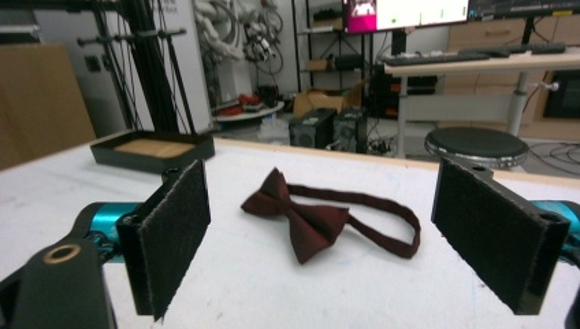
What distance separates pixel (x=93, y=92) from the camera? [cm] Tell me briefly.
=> The z-distance from the camera to pixel (x=93, y=92) is 218.0 cm.
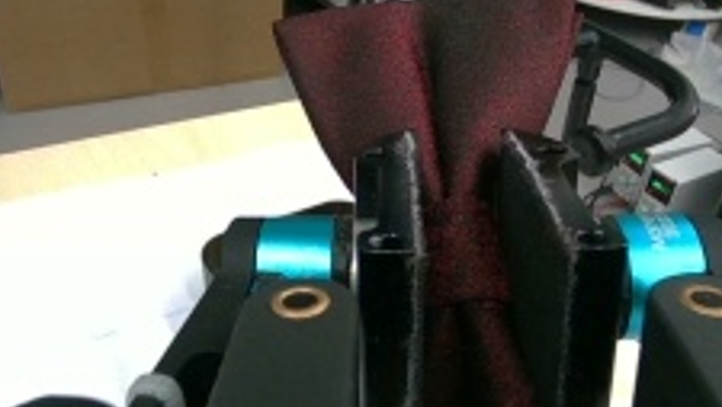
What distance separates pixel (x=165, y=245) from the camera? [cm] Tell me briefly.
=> The z-distance from the camera to pixel (x=165, y=245) is 41.6 cm.
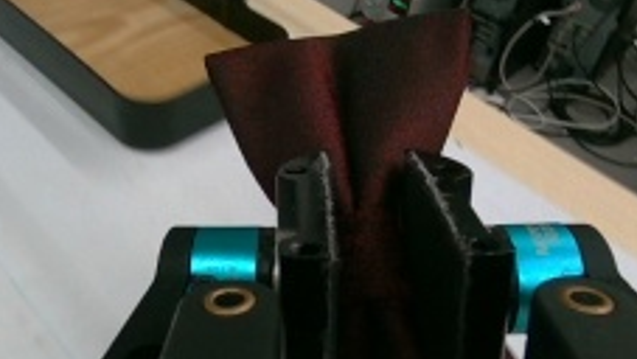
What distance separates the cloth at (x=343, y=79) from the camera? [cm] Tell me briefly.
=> The z-distance from the camera to the cloth at (x=343, y=79) is 12.7 cm.
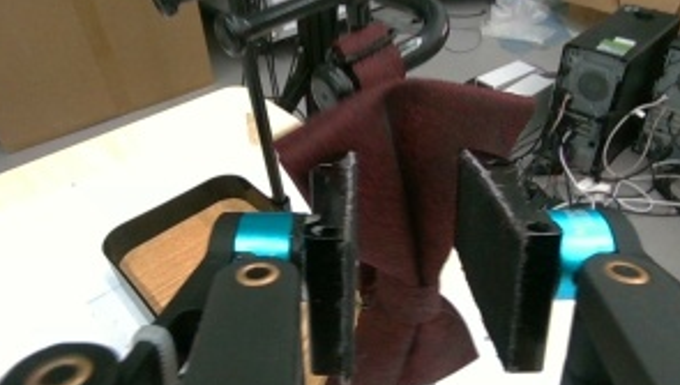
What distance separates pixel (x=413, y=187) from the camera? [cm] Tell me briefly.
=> The z-distance from the camera to pixel (x=413, y=187) is 12.5 cm.
